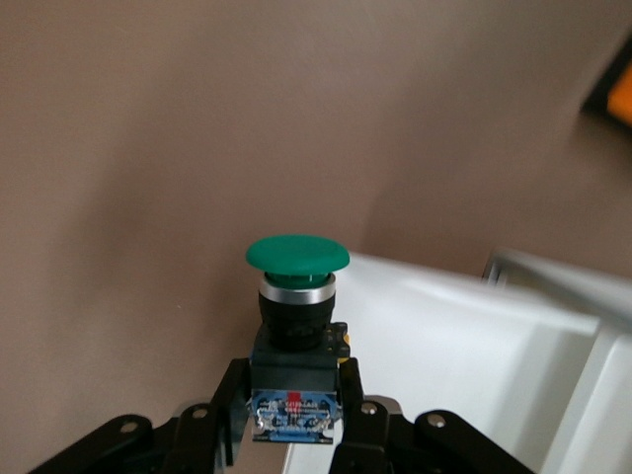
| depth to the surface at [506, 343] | 31.3 cm |
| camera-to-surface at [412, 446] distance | 10.5 cm |
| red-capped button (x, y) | red-capped button not found |
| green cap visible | true |
